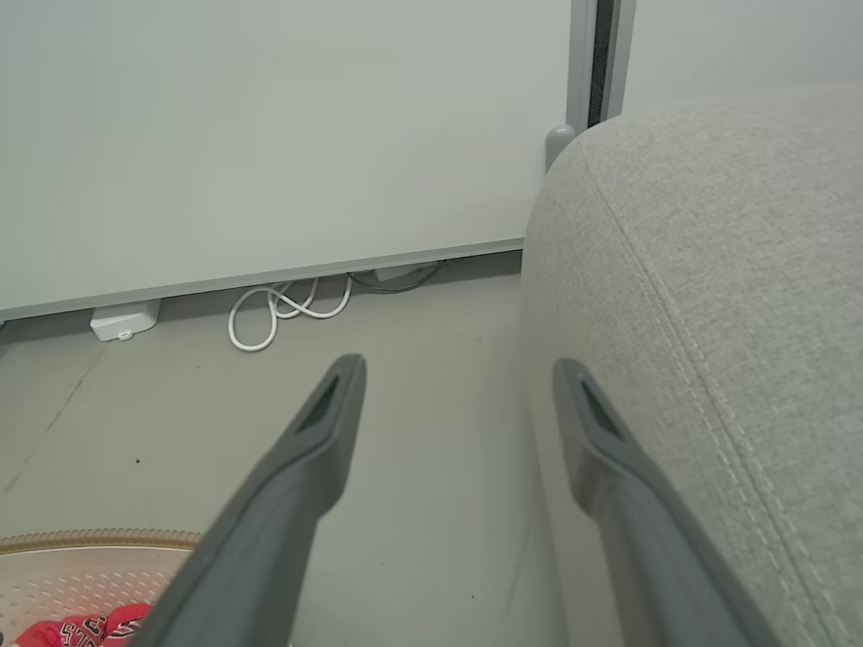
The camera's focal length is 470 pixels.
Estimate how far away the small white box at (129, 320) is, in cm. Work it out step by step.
True size ≈ 9.9 cm
Opposite edges: (92, 326), (157, 316)
Size in pixels = √((157 − 92)² + (326 − 316)²) = 66 px
Depth = focal length × true size ÷ size in pixels = 470 × 9.9 ÷ 66 = 70.5 cm
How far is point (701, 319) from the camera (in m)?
0.187
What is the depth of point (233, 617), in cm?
5.8
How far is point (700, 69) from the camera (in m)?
0.575
